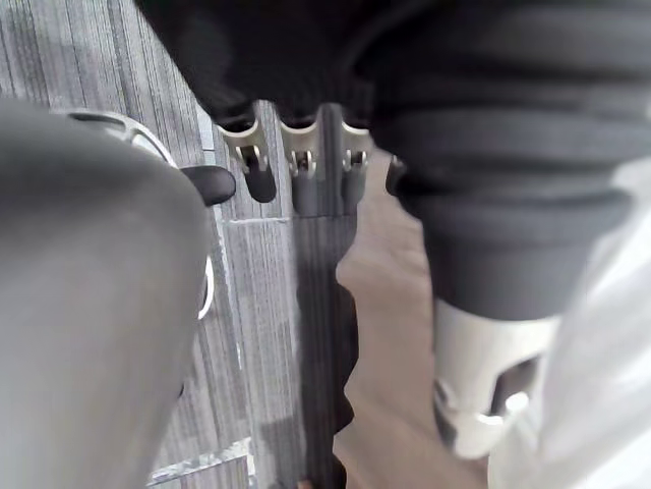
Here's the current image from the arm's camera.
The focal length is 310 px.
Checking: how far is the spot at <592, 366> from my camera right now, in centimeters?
20.0 cm
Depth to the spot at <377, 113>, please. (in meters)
0.061 m
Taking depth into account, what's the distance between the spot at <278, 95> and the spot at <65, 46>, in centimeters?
57.8 cm
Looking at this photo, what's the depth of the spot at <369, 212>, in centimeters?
44.3 cm
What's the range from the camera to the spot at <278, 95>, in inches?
3.3 in
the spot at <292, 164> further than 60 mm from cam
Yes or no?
yes
